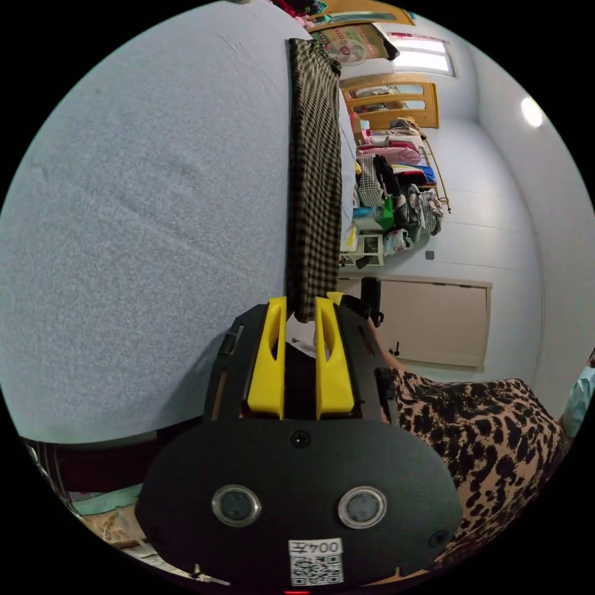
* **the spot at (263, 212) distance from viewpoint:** 22.0 cm
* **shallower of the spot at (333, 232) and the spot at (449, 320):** The spot at (333, 232)
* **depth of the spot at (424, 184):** 164.3 cm
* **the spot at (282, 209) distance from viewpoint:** 25.5 cm
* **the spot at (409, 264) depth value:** 218.4 cm
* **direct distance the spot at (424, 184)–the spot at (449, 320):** 186.6 cm
